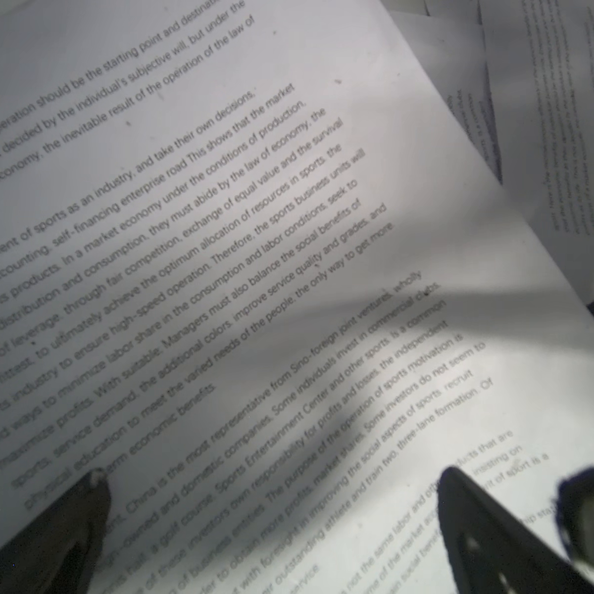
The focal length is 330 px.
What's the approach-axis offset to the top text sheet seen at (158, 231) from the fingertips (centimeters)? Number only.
5.0
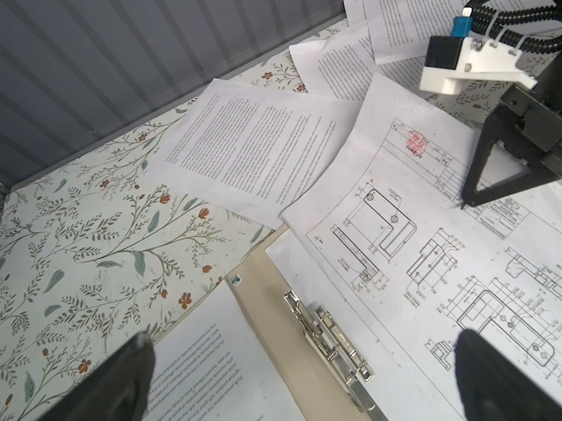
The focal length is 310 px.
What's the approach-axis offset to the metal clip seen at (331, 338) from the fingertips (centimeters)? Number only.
13.5
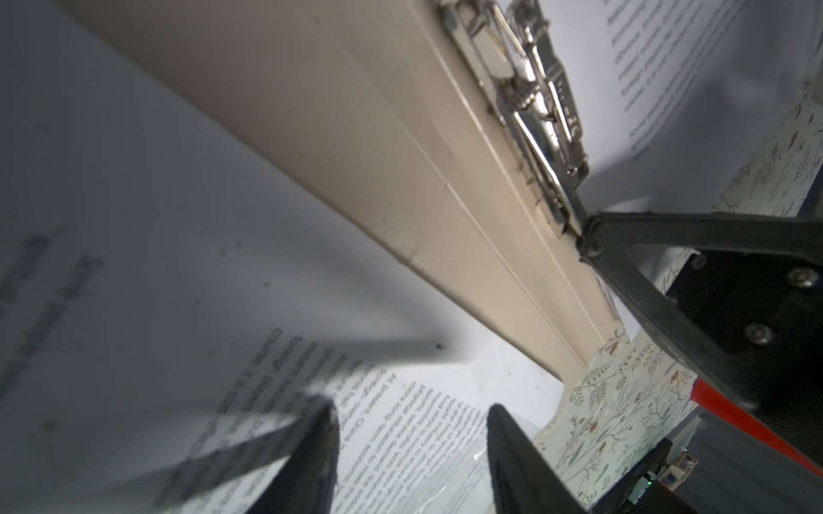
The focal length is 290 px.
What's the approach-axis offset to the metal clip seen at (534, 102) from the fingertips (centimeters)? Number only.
2.9
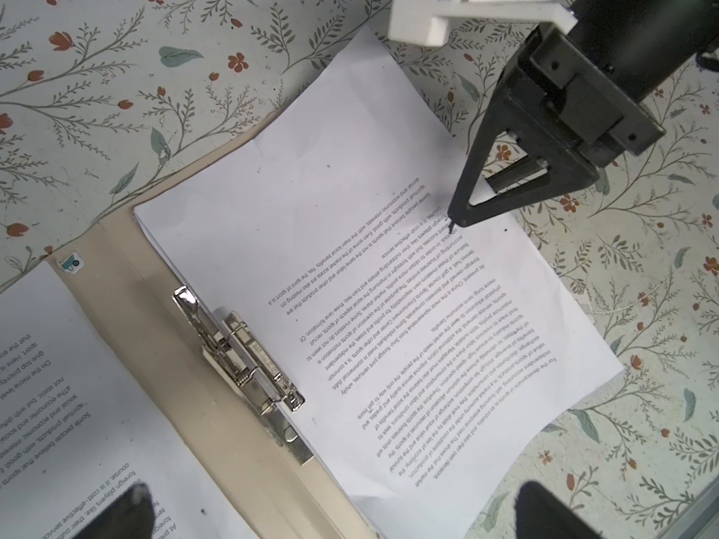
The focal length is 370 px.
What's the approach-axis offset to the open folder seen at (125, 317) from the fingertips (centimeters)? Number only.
14.7
